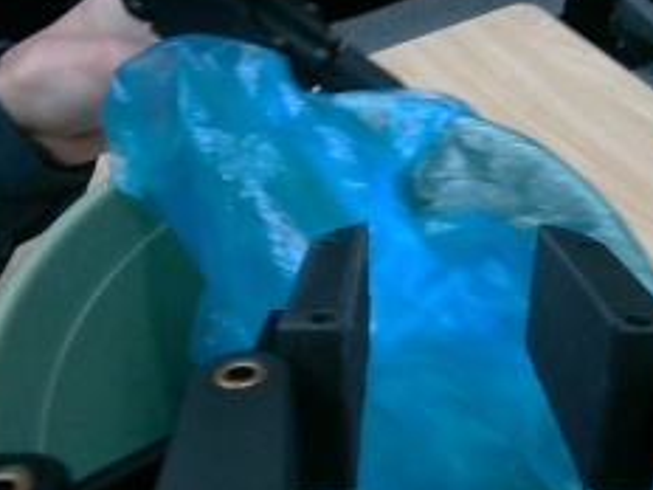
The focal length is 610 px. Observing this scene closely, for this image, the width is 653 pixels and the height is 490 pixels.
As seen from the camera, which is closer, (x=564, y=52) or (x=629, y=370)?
(x=629, y=370)

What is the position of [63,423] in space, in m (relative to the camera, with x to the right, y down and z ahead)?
(-0.092, 0.063, 0.226)

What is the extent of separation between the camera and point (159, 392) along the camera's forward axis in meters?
0.28

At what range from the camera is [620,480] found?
76 mm

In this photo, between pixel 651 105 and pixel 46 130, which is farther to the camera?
pixel 651 105

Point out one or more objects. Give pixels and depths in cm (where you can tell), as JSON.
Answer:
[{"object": "bin wall", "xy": [60, 336], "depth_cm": 23.4}, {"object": "bag", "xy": [260, 150]}]

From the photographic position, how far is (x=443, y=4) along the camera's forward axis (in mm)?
1664

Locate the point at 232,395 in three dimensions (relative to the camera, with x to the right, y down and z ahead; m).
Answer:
(-0.010, 0.016, 0.067)

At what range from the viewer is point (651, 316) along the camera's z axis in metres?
0.07

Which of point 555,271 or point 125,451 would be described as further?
point 125,451

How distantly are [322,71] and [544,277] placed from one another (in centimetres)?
20.9

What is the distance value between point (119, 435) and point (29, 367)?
57 mm

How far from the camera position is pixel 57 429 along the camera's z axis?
222 mm

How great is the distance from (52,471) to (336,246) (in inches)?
2.00

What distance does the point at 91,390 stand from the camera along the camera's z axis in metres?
0.24

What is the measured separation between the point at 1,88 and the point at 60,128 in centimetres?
3.1

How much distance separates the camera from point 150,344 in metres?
0.27

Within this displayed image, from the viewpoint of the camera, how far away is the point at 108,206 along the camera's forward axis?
24.5 centimetres
